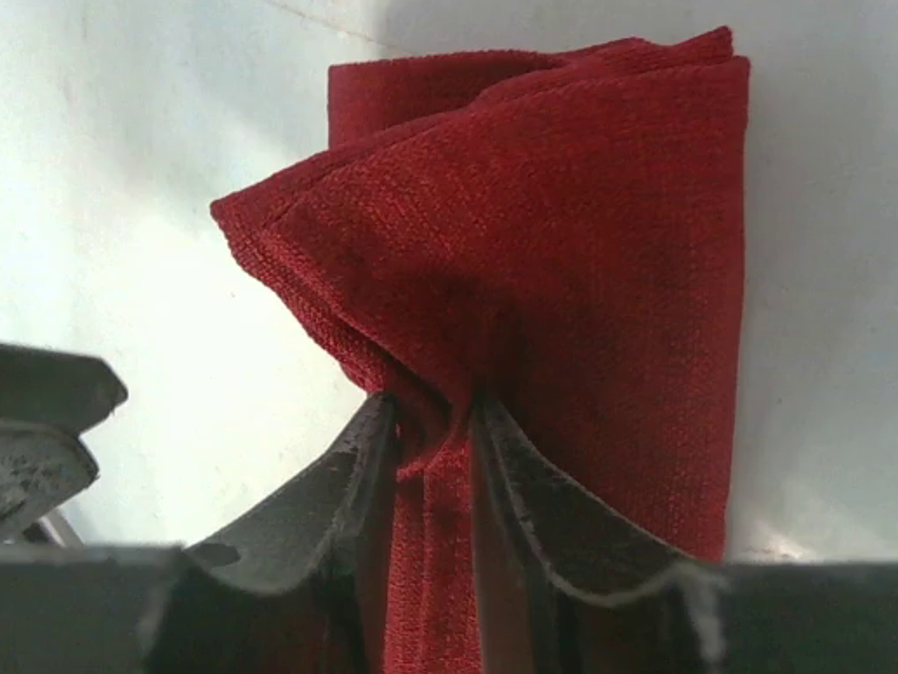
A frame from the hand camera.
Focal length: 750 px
* **lateral move to align with the dark red napkin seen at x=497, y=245:** Right by 0.011 m.
* **fingers to the dark red napkin forward along the gripper's axis:** 0.011 m.
